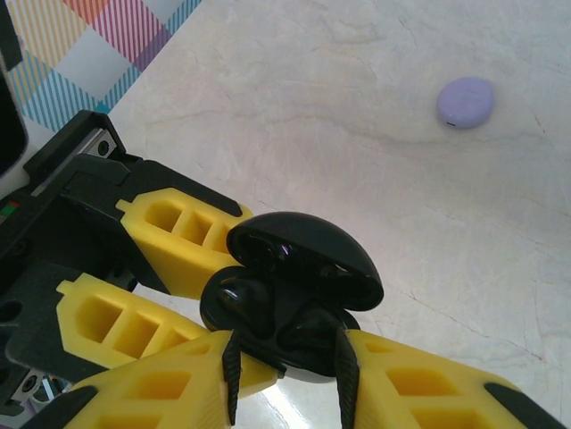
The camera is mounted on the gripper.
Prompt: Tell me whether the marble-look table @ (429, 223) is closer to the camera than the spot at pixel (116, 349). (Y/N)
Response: N

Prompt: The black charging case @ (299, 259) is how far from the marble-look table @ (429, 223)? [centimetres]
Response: 25.9 centimetres

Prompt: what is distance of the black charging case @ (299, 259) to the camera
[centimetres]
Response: 9.9 centimetres

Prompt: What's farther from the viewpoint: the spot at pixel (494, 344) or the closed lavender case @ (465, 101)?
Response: the closed lavender case @ (465, 101)

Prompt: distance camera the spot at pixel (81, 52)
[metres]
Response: 0.550 metres

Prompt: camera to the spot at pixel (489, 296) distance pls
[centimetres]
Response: 28.5 centimetres

